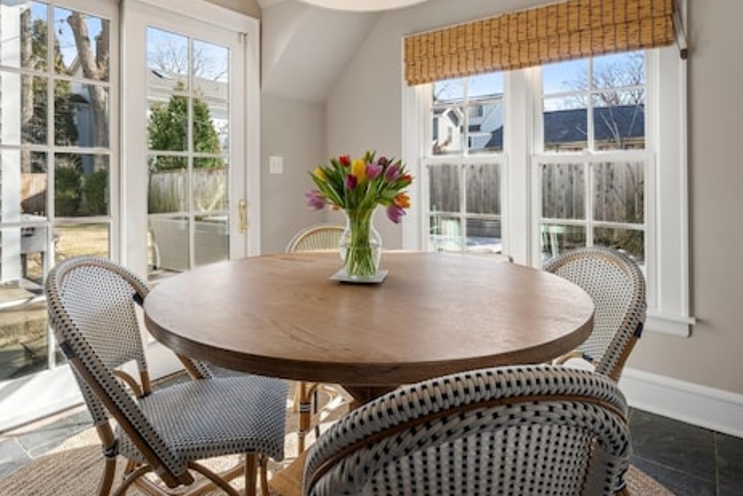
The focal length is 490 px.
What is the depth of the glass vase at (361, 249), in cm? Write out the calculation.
Opposite edges: (360, 210), (360, 281)
True size ~ 23.0 cm
Size in the image = 281 - 210 = 71 px
Distance = focal length * true size / size in the image = 490 * 23.0 / 71 = 158.7 cm
